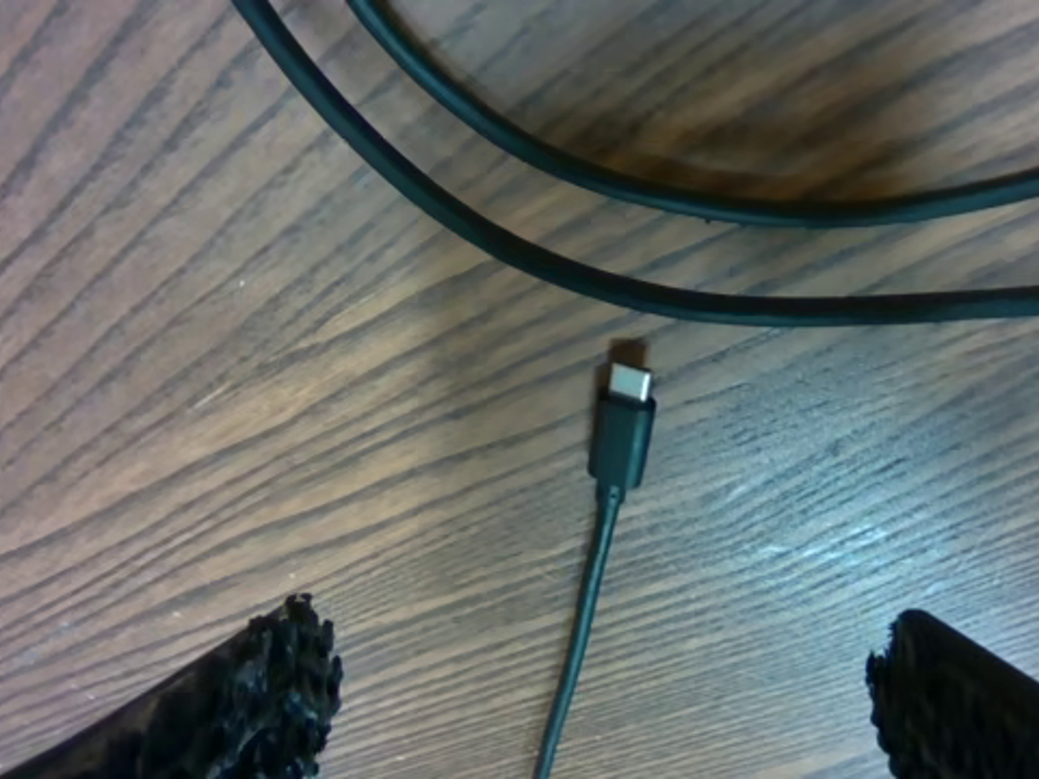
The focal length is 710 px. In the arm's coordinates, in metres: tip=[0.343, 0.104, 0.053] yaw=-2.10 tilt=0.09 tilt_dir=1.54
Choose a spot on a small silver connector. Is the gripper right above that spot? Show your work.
Small silver connector: pixel (628, 381)
Spot straight below the gripper: (641, 436)
Gap right in the picture ≈ -0.003 m
Gap up in the picture ≈ 0.011 m
Picture right, in the arm's axes = (cos(yaw), sin(yaw)) = (cos(-2.10), sin(-2.10)) = (-0.505, -0.863)
Picture up, in the arm's axes = (-sin(yaw), cos(yaw)) = (0.863, -0.505)
Move = gap right × picture right + gap up × picture up = -0.003 × (-0.505, -0.863) + 0.011 × (0.863, -0.505) = (0.011, -0.003) m
New position = tip + move = (0.343, 0.104) + (0.011, -0.003) = (0.354, 0.101) m
Length of the move = √(0.011² + (-0.003)²) = 0.011 m
Lined up (within 0.02 m)? 0.011 < 0.02, so yes
